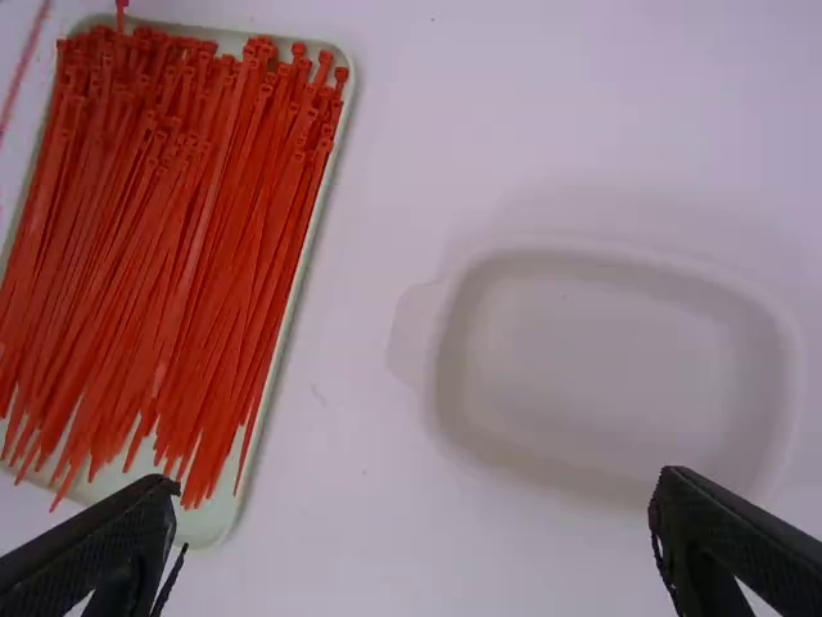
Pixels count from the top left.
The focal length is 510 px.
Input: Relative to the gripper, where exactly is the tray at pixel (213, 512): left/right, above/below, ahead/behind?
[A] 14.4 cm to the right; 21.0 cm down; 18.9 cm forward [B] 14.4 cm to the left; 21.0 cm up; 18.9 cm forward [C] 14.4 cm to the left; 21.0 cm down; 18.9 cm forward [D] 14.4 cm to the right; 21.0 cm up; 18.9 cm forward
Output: [C]
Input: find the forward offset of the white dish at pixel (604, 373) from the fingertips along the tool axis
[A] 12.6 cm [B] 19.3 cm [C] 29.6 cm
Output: [B]
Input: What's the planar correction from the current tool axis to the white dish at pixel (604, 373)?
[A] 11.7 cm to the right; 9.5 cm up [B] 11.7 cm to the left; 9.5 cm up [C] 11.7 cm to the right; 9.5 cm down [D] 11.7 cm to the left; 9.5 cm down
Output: [C]
